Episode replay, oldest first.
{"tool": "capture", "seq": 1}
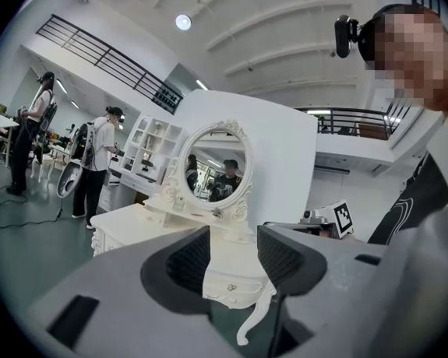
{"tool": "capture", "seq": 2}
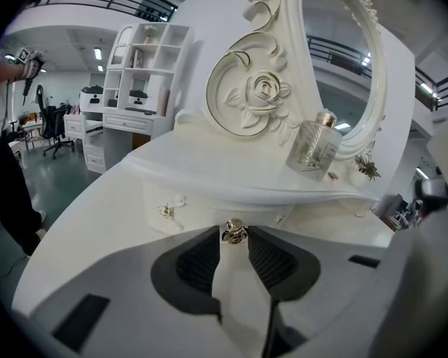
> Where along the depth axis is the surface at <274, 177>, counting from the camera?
0.11 m
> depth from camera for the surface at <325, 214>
0.23 m
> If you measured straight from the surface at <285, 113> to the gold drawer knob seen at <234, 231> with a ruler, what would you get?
0.21 m
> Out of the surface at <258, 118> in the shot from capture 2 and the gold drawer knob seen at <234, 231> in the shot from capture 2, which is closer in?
the gold drawer knob seen at <234, 231> in the shot from capture 2
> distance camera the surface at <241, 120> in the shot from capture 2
0.18 m
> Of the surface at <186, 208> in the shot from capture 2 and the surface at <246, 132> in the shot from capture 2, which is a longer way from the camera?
the surface at <246, 132> in the shot from capture 2
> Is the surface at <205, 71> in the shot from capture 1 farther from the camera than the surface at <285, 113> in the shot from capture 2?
yep
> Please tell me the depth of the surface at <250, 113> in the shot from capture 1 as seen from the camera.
1.44 m
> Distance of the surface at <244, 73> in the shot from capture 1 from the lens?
3.97 m
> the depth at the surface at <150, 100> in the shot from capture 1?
2.94 m
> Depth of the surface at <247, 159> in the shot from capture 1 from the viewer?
0.89 m
